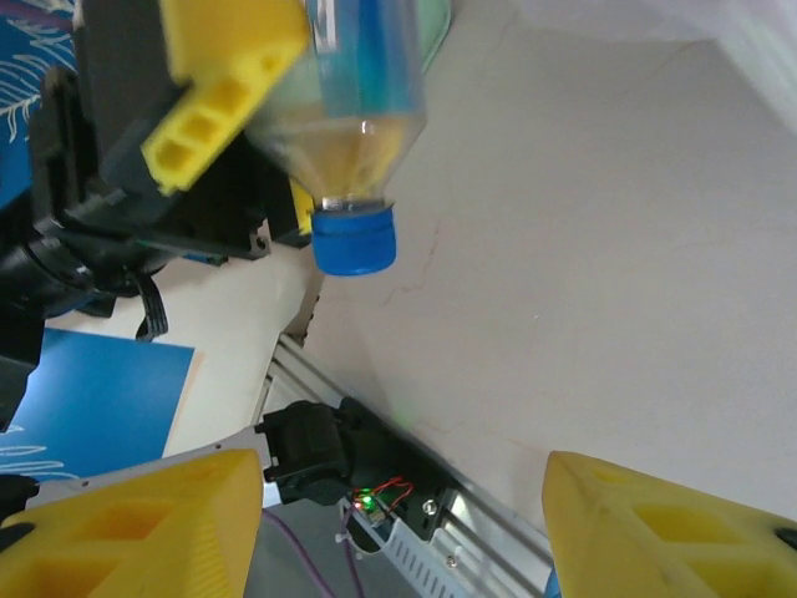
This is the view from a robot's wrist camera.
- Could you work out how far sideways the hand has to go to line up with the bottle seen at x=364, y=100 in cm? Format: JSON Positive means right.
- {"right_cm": -1.2}
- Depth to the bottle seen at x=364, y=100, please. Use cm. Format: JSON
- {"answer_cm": 14.6}
